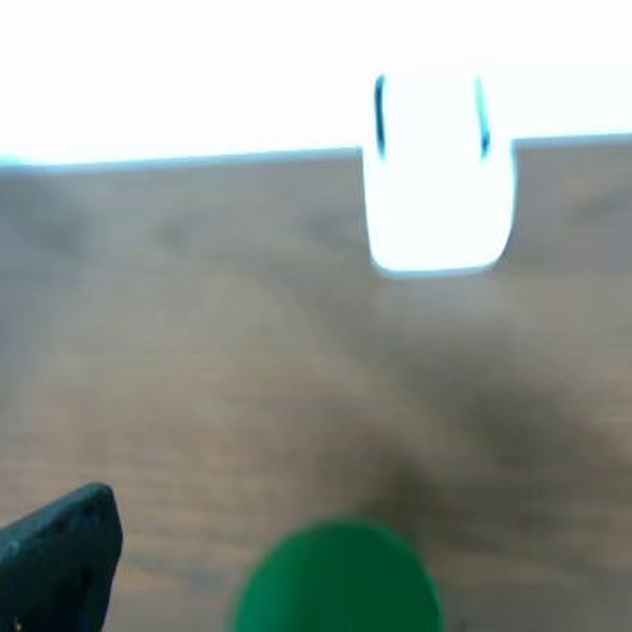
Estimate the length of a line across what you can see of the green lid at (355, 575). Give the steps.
Actual size ≈ 5.9 cm
Edge pixels: (251, 575), (429, 575)
Apparent size = 429 − 251 = 178 px
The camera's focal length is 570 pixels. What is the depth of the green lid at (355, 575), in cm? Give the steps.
Depth = focal length × actual size / apparent size = 570 × 5.9 / 178 = 18.9 cm
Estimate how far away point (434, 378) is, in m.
0.32
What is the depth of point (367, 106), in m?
0.36
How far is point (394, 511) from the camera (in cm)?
26.9
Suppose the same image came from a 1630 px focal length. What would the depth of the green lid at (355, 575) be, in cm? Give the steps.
Depth = focal length × actual size / apparent size = 1630 × 5.9 / 178 = 54.0 cm
